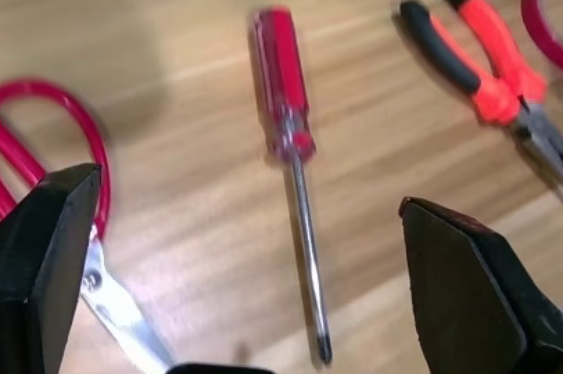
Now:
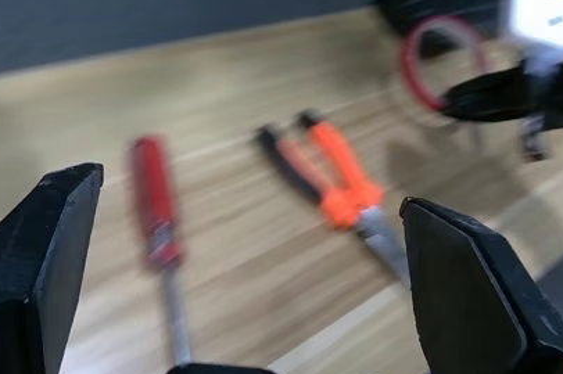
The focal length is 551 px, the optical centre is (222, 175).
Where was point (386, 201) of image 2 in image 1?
[548, 95]
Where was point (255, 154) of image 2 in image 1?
[396, 33]
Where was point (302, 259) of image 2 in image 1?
[448, 157]
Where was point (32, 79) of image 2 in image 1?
out of view
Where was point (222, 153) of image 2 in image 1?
[357, 30]
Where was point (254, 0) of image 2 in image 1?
out of view
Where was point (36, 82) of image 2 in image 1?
out of view
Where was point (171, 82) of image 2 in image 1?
out of view
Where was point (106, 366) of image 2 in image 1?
[229, 261]
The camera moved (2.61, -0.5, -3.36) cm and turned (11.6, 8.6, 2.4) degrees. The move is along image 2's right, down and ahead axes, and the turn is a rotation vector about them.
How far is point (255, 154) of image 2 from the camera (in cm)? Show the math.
Same point in image 1: (396, 33)
Lens distortion: small
With the camera's turn undone = (396, 33) rotated by (-11.6, -8.6, -2.4) degrees = (301, 145)
Shift in x = 301 - 255 = 46 px
Pixels from centre = 301 - 222 = 79 px
Depth = (focal length * move right - pixels from centre * move ahead) / shift = (551 * 2.61 - 79 * (-3.36)) / 46 = (1438.11 - (-265.44)) / 46 = 1703.55 / 46 = 37.0 cm
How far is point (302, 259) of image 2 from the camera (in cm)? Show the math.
Same point in image 1: (448, 157)
Lens distortion: small
With the camera's turn undone = (448, 157) rotated by (-11.6, -8.6, -2.4) degrees = (360, 260)
Shift in x = 360 - 302 = 58 px
Pixels from centre = 360 - 222 = 138 px
Depth = (focal length * move right - pixels from centre * move ahead) / shift = (551 * 2.61 - 138 * (-3.36)) / 58 = (1438.11 - (-463.68)) / 58 = 1901.79 / 58 = 32.8 cm
